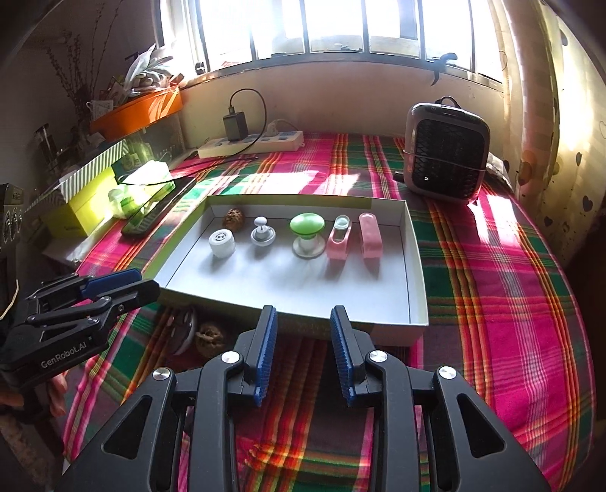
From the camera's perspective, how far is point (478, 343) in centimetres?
14.3

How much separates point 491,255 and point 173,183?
1.813 feet

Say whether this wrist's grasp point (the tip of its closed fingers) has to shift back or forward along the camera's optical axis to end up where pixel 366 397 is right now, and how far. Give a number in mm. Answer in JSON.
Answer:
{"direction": "back", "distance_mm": 65}

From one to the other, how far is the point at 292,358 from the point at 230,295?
85mm

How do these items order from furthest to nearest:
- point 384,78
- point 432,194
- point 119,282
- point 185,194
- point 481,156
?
1. point 384,78
2. point 185,194
3. point 432,194
4. point 481,156
5. point 119,282

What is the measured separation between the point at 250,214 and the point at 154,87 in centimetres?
45.0

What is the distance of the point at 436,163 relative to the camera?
0.25 meters

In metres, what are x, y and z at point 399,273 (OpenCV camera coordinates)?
(0.092, 0.018, 0.204)

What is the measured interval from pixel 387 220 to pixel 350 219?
1.66 inches

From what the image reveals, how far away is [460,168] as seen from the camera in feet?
0.76

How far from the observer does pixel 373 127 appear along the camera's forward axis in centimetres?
49.9

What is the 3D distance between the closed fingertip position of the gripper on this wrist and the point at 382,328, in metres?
0.05

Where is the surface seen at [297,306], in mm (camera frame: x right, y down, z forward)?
(-3, 44, 193)

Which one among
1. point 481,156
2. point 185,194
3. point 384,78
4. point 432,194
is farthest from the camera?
point 384,78

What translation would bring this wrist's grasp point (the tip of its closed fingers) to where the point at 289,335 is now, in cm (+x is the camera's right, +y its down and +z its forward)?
(-1.0, 2.7, 4.5)

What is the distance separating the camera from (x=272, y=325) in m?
0.10

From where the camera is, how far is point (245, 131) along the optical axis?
0.49m

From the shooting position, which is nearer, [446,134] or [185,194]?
[446,134]

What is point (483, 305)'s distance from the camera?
166 mm

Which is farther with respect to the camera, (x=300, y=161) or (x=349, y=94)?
(x=349, y=94)

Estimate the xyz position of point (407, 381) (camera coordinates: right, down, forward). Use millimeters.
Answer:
(35, 42, 63)

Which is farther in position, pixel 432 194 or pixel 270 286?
pixel 432 194

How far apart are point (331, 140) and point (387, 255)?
1.230ft

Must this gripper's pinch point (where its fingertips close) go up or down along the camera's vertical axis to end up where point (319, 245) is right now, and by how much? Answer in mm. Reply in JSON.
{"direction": "up", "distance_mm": 45}

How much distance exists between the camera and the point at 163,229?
0.30 meters

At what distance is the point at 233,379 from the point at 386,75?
605 millimetres

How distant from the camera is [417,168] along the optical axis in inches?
10.55
